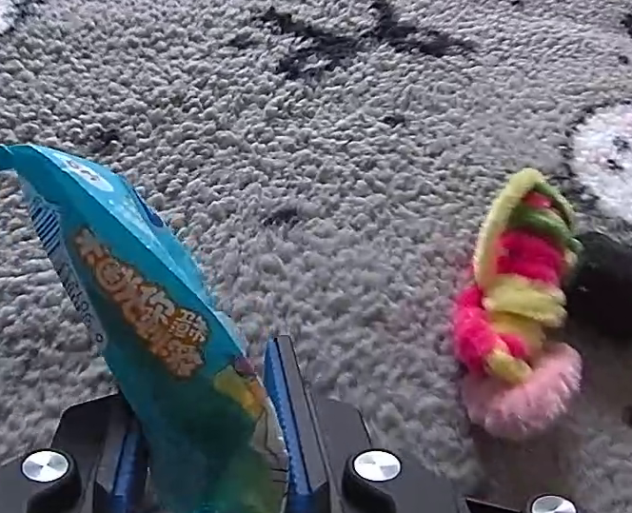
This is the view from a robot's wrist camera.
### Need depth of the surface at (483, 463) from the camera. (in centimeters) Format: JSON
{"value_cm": 14.7}

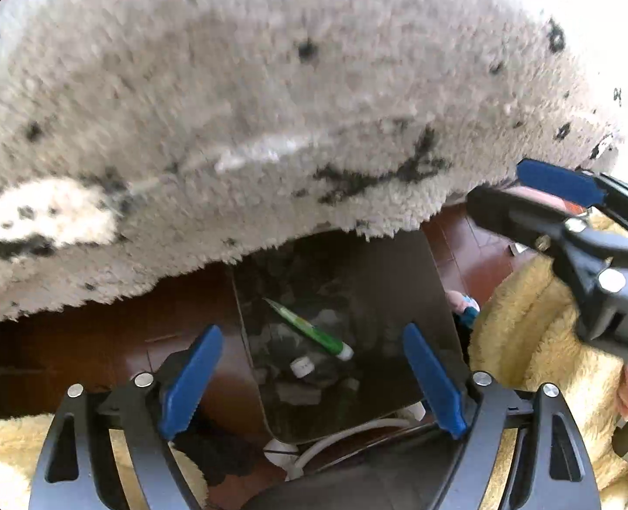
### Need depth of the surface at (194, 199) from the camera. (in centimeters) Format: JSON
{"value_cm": 11.5}

